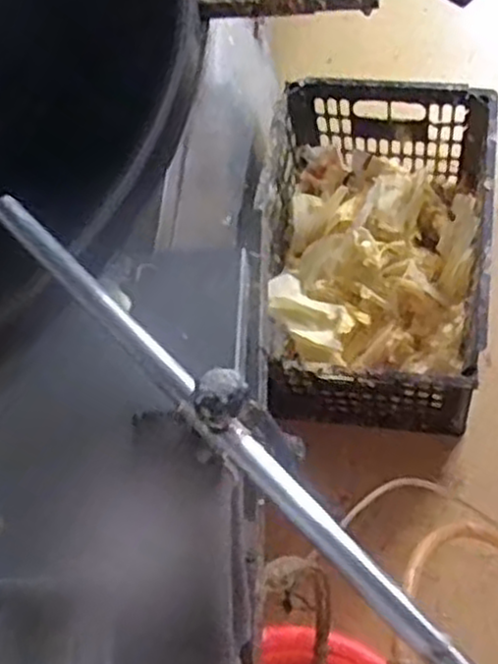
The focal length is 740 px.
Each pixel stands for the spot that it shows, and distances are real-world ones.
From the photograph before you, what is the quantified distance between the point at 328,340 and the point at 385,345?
0.08m

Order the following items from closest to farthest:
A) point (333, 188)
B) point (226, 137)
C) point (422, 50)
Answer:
point (226, 137) < point (333, 188) < point (422, 50)

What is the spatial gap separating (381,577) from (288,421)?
0.79 m

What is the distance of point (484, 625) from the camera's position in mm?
1075

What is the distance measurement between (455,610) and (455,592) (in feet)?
0.08

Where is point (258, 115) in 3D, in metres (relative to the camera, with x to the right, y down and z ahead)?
(0.017, -0.317, 1.071)

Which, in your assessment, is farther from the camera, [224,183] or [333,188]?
[333,188]

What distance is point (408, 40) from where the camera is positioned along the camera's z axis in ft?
4.71

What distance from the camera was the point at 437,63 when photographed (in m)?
1.46

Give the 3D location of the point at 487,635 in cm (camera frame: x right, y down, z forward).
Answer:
(34.6, 43.1, 107.1)

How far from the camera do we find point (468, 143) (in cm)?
113.0

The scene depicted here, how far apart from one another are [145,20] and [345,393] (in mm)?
587

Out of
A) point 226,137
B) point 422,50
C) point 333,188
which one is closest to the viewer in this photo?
point 226,137

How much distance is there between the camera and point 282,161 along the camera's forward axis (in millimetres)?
1118

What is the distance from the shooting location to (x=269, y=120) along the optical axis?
3.565 feet

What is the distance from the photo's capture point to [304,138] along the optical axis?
119.8 cm

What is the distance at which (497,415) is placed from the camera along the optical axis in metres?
1.17

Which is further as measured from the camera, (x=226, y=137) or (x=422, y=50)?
(x=422, y=50)

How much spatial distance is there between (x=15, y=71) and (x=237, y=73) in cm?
32.6

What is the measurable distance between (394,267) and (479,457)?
1.083ft

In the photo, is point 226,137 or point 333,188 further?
point 333,188

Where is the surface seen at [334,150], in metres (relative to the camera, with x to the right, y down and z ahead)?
(0.145, -0.304, 1.213)

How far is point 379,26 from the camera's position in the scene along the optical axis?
4.694 ft
